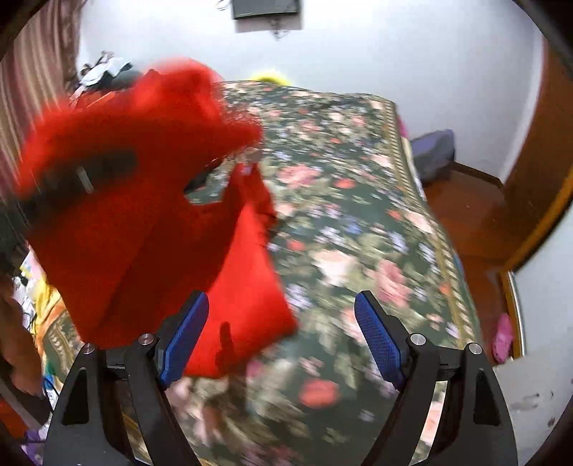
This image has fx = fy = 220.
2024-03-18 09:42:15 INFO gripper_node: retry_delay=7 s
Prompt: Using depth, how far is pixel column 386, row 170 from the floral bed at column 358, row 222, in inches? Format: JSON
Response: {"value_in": 11.7}

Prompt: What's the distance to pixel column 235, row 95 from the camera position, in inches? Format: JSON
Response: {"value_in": 24.5}

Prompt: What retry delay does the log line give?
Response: The log line gives a retry delay of 7 s.

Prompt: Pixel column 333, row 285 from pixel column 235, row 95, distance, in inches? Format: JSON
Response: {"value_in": 27.6}

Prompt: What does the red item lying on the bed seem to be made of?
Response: It seems to be made of soft fabric.

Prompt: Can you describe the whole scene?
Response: A bedroom is seen from above a bed with a dark floral cover, with a red cloth raised at the left and draping down onto the bed. Two dark gripper fingers reach in from the bottom edge. There are pale walls behind the bed and a reddish-brown floor to the right.

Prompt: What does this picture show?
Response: It shows a red cloth being held up over a bed with a floral cover, with the dark fingers of a gripper in the foreground.

